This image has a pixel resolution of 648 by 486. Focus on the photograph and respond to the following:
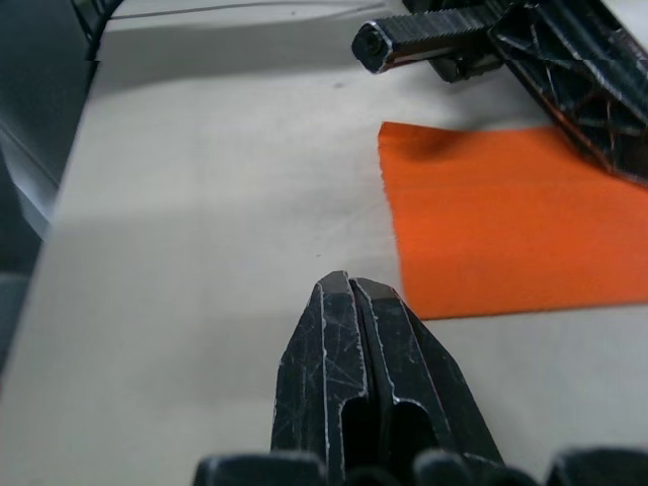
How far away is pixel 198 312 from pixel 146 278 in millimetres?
20

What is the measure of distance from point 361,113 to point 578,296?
0.305 feet

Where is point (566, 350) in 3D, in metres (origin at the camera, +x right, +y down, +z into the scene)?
(0.058, 0.027, 0.094)

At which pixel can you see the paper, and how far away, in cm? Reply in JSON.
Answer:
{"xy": [505, 213], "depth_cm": 12.1}

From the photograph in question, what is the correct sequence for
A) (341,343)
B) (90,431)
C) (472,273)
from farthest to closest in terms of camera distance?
(472,273) > (90,431) > (341,343)

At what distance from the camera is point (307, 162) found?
13.6 cm

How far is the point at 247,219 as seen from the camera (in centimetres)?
12.3

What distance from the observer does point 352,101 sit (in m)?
0.153

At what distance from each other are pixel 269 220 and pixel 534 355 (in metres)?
0.080

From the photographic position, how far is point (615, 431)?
0.091m

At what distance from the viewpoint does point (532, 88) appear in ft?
0.413

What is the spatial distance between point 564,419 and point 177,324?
0.319 ft

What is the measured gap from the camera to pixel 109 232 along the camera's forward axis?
4.83 inches

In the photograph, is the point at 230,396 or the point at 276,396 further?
the point at 230,396

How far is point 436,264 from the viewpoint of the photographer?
11.5 cm

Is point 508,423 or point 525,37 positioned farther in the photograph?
point 525,37

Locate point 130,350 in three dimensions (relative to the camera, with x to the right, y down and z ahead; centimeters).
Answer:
(-5.0, 2.8, 10.0)

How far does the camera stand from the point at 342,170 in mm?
132
